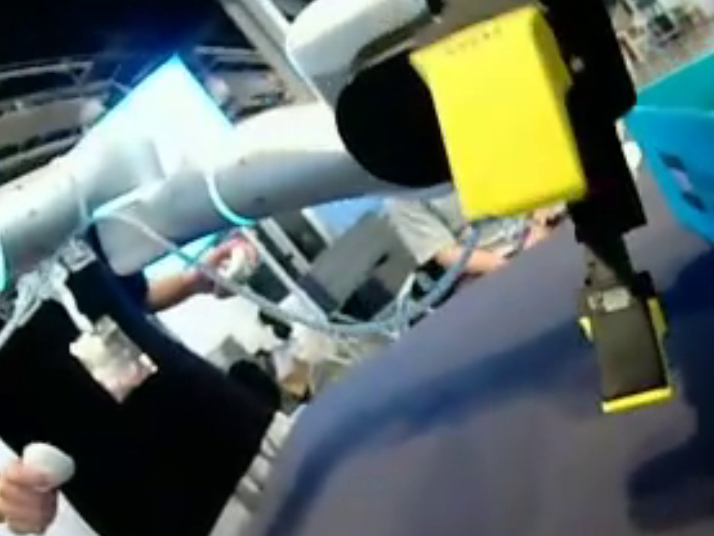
Prompt: How far are the spot at (x=199, y=124) and the spot at (x=527, y=271) from each other? (in cm)
Response: 148.9 cm

Prompt: Check whether the distance from the camera to the spot at (x=511, y=279) is below 40 cm. Return a boolean.
Response: false

Prompt: Give me the range from the camera to the spot at (x=382, y=243). (in cm)
Response: 295.3 cm

Prompt: Is the spot at (x=527, y=271) nearer to the point the photo was taken from than the spot at (x=462, y=498)? Return a boolean.
Response: false

Prompt: How do the spot at (x=679, y=459) and the spot at (x=199, y=124) compare, which is closer to the camera?
Response: the spot at (x=679, y=459)

Prompt: Please report the distance between the lens and the spot at (x=462, y=374). (in cm)
Response: 56.6 cm

